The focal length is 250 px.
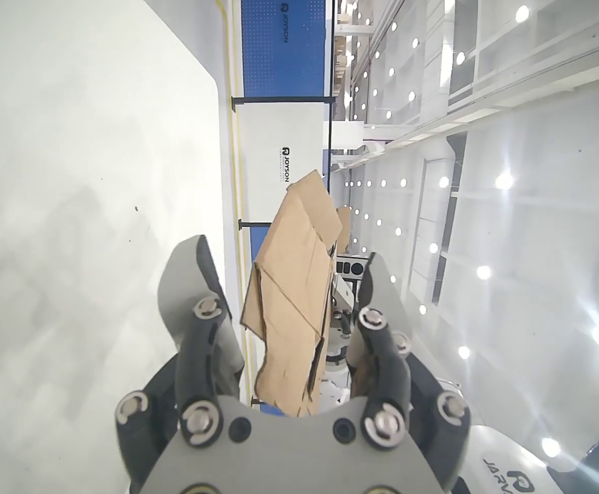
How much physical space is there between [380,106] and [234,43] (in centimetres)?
614.5

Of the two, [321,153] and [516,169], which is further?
[516,169]

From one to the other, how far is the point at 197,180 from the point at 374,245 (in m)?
8.403

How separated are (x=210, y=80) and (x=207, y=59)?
2.050 m

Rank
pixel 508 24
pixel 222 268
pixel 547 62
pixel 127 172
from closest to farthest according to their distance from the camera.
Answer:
pixel 127 172 < pixel 222 268 < pixel 547 62 < pixel 508 24

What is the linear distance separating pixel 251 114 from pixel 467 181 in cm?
481.1

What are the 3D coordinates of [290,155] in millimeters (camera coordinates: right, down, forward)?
(-104, -1065, 2874)

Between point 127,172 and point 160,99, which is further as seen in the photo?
point 160,99

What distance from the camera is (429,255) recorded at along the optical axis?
621.0 centimetres

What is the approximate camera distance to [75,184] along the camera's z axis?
212 mm

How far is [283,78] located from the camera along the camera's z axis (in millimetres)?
2711

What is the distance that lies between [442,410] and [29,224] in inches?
10.79

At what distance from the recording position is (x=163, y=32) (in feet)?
1.106

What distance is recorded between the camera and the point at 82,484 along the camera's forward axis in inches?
7.99

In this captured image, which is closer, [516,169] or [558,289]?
[558,289]

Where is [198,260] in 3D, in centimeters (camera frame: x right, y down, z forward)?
(-4.4, 0.6, 10.4)

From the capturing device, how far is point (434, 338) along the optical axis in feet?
18.816

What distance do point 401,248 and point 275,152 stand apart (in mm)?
5482

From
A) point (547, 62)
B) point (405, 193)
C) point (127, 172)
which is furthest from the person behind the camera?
point (405, 193)

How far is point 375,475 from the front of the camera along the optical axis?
0.153ft

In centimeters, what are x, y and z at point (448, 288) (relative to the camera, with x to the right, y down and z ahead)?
(344.4, 95.1, 556.7)

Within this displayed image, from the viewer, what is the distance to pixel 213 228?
58.8 cm

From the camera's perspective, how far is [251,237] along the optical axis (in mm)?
3129
